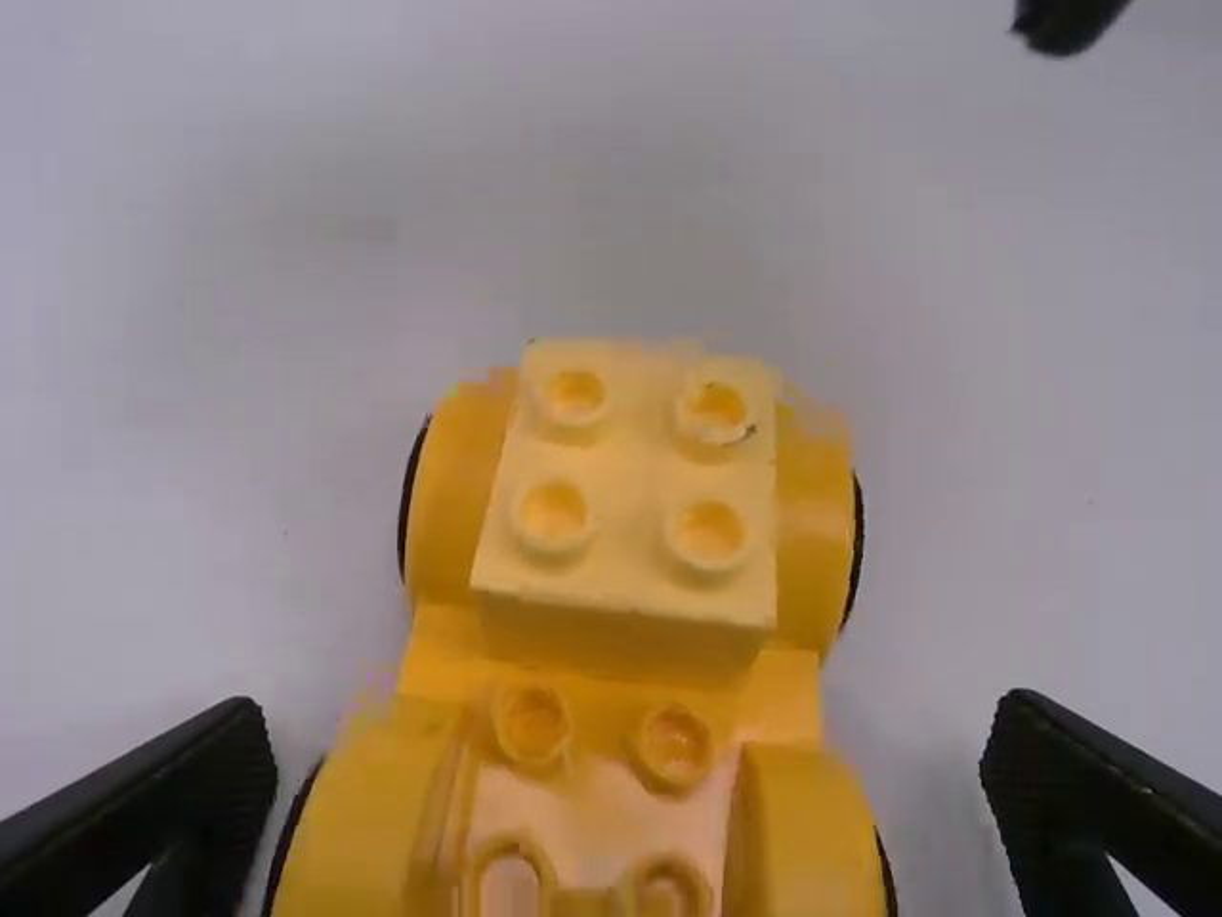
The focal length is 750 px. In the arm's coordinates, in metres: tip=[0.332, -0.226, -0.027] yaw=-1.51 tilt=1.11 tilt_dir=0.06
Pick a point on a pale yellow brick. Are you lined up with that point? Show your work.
Pale yellow brick: pixel (627, 488)
Spot straight below the gripper: (631, 736)
Gap right in the picture: about 0.000 m
Gap up in the picture: about 0.017 m
Picture right, in the arm's axes = (cos(yaw), sin(yaw)) = (cos(-1.51), sin(-1.51)) = (0.061, -0.998)
Picture up, in the arm's axes = (-sin(yaw), cos(yaw)) = (0.998, 0.061)
Move = gap right * picture right + gap up * picture up = 0.000 * (0.061, -0.998) + 0.017 * (0.998, 0.061) = (0.017, 0.001) m
Target = tip + move = (0.332, -0.226) + (0.017, 0.001) = (0.349, -0.225) m
Distance to move = sqrt(0.017^2 + 0.001^2) = 0.017 m
Lined up (within 0.02 m)? 0.017 < 0.02, so yes
